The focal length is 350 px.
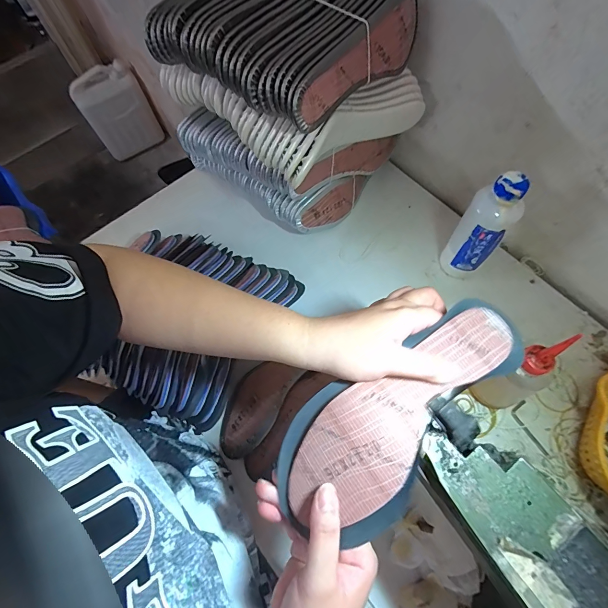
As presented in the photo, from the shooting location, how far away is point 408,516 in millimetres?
397

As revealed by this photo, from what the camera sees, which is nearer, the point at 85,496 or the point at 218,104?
the point at 85,496

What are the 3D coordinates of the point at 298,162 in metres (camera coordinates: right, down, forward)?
(-0.005, -0.149, 0.371)

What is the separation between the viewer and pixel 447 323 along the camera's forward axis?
0.303m

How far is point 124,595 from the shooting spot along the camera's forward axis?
0.197m

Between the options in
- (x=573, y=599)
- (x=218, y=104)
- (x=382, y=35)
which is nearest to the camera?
(x=573, y=599)

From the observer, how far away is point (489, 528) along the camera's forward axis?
0.247 m

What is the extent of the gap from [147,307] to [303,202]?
0.276 meters

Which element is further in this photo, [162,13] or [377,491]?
[162,13]

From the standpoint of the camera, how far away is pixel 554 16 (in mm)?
319

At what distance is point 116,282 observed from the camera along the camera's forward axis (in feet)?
0.986

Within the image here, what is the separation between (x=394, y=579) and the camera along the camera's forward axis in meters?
0.382

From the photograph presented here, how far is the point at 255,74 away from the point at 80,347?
0.290 m

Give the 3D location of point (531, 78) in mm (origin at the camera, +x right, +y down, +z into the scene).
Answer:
(238, -236, 368)

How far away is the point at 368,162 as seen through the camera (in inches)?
19.89

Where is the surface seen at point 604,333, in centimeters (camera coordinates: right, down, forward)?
(40.3, 4.0, 47.1)

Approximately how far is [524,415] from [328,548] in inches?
13.01

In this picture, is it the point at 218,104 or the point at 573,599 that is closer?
the point at 573,599

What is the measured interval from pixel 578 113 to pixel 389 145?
22.1 centimetres

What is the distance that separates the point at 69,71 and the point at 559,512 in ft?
6.236

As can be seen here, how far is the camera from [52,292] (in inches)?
10.32

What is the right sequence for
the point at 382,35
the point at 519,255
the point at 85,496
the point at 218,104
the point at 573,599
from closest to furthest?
the point at 85,496 < the point at 573,599 < the point at 382,35 < the point at 218,104 < the point at 519,255

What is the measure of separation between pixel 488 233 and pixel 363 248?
18.3 centimetres
